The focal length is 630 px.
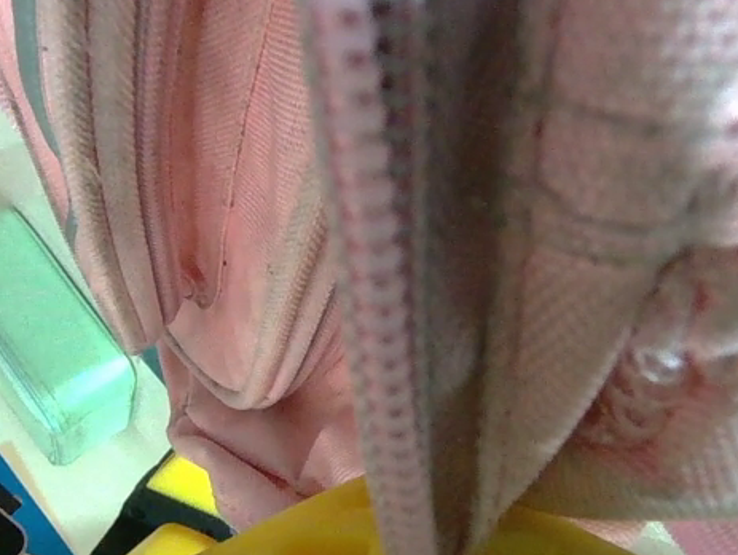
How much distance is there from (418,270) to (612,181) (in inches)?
0.71

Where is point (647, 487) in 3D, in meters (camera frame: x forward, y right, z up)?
(0.064, 0.029, -0.022)

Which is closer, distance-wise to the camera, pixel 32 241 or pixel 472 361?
pixel 472 361

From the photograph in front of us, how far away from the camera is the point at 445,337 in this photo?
0.057 meters

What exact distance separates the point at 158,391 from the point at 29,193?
0.720 feet

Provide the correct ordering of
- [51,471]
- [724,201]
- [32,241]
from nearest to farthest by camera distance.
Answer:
[724,201]
[32,241]
[51,471]

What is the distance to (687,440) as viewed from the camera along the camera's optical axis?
0.059m

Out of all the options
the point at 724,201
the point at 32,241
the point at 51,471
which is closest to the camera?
the point at 724,201

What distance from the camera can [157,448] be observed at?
0.763 metres

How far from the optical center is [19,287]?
23.95 inches

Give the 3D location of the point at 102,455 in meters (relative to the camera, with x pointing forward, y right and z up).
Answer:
(0.812, -0.336, -0.225)

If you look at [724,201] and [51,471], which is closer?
[724,201]

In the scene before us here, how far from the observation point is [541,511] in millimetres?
74

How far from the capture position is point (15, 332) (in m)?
0.592

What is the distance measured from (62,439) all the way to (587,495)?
677 millimetres

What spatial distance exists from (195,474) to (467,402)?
180 mm

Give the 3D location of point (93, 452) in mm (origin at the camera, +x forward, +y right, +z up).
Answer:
(810, -347, -221)

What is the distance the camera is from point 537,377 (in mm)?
60

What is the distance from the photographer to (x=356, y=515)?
0.249 feet

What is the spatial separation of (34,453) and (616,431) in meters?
0.870

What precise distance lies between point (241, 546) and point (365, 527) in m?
0.014

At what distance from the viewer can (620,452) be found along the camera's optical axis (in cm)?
6.4

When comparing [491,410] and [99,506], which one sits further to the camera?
[99,506]
